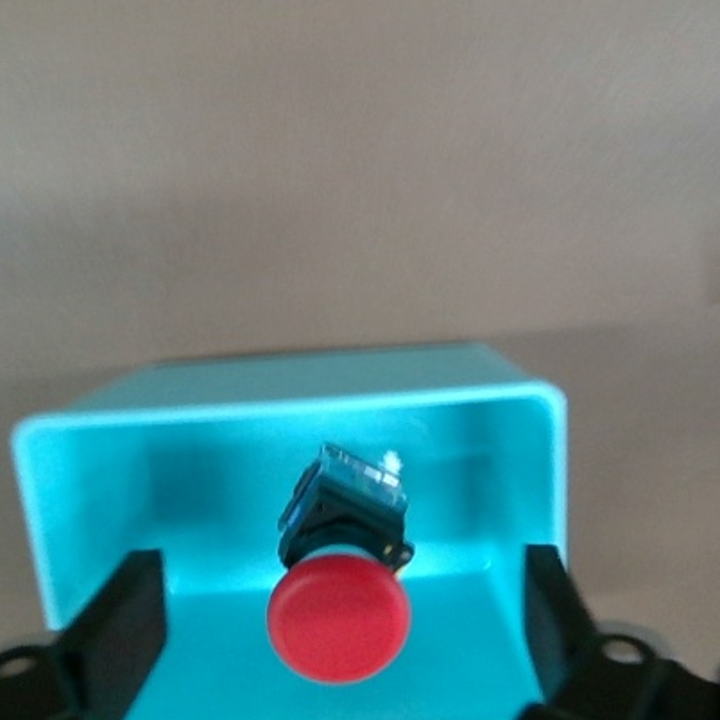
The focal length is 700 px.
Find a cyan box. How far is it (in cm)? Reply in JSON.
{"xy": [180, 461], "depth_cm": 25.2}
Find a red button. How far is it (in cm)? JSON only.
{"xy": [339, 606], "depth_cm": 18.1}
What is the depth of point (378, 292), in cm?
24.5
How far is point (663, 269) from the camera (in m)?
0.249
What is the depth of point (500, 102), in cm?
23.4
